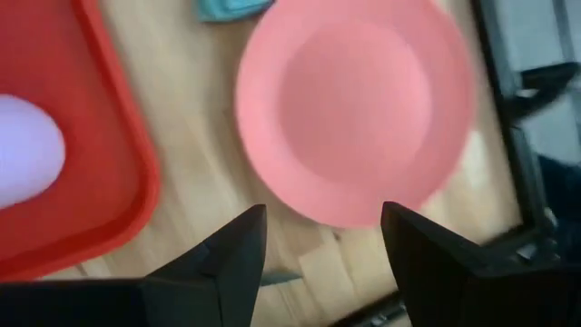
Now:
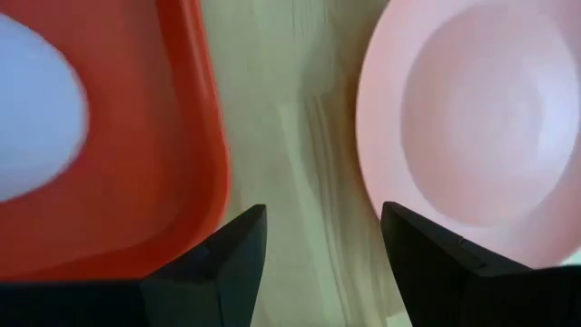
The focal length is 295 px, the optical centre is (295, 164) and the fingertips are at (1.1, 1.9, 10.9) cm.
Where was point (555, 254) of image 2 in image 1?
[426, 193]
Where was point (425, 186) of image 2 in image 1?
[314, 166]
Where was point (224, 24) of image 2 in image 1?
[147, 77]
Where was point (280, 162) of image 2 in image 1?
[198, 161]
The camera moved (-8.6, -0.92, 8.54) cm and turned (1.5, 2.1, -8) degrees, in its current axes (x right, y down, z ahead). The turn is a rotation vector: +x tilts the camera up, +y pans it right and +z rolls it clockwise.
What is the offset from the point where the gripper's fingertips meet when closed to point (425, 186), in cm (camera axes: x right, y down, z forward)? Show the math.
In image 1: (314, 166)
Lens distortion: small
Corrected for the turn = (314, 166) rotated by (-1.5, -2.1, 8) degrees = (302, 176)
Disparity in x = 302 − 425 = -123 px
Pixels from centre = 302 − 295 = 7 px
Depth = (focal length × move right − pixels from centre × move ahead) / disparity = (295 × (-8.6) − 7 × 8.54) / (-123) = (-2537 − 59.78) / (-123) = -2596.78 / (-123) = 21.1 cm
Right of the camera = (x − centre x) × depth / focal length = (425 − 295) × 21.1 / 295 = 9.3 cm
Down from the camera = (y − centre y) × depth / focal length = (186 − 164) × 21.1 / 295 = 1.6 cm
Offset = (right, down, depth) − fingertips = (9.3, 1.6, 21.1) − (1.1, 1.9, 10.9) = (8.2, -0.3, 10.2) cm
Between the fingers? no
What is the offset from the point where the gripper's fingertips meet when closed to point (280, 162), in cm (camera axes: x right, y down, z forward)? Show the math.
In image 1: (198, 161)
Lens distortion: small
Corrected for the turn = (198, 161) rotated by (-1.5, -2.1, 8) degrees = (187, 154)
Disparity in x = 187 − 280 = -93 px
Pixels from centre = 187 − 295 = -108 px
Depth = (focal length × move right − pixels from centre × move ahead) / disparity = (295 × (-8.6) − (-108) × 8.54) / (-93) = (-2537 − (-922.32)) / (-93) = -1614.68 / (-93) = 17.4 cm
Right of the camera = (x − centre x) × depth / focal length = (280 − 295) × 17.4 / 295 = -0.9 cm
Down from the camera = (y − centre y) × depth / focal length = (162 − 164) × 17.4 / 295 = -0.1 cm
Offset = (right, down, depth) − fingertips = (-0.9, -0.1, 17.4) − (1.1, 1.9, 10.9) = (-2.0, -2.0, 6.5) cm
Between the fingers? no
